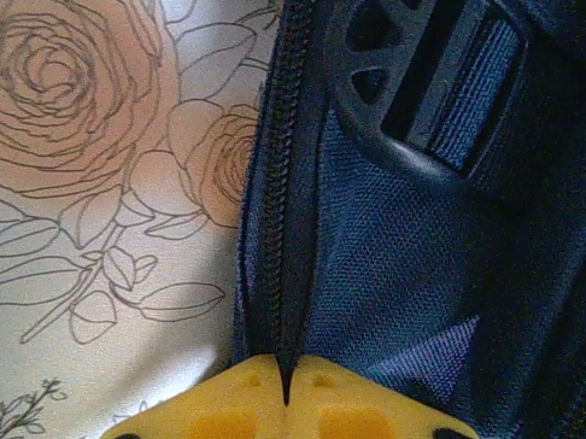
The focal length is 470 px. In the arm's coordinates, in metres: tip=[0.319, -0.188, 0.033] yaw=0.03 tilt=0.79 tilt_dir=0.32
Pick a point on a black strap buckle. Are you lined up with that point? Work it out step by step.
Black strap buckle: pixel (429, 74)
Going straight down, the gripper lands at: (225, 343)
Gap right in the image: about 0.036 m
Gap up in the image: about 0.059 m
Image right, in the arm's axes = (cos(yaw), sin(yaw)) = (cos(0.03), sin(0.03)) = (1.000, 0.030)
Image up, in the arm's axes = (-sin(yaw), cos(yaw)) = (-0.030, 1.000)
Move = gap right * image right + gap up * image up = 0.036 * (1.000, 0.030) + 0.059 * (-0.030, 1.000) = (0.034, 0.060) m
Target = tip + move = (0.319, -0.188) + (0.034, 0.060) = (0.353, -0.128) m
Length of the move = sqrt(0.034^2 + 0.060^2) = 0.069 m
Lined up (within 0.02 m)? 0.069 >= 0.02, so no
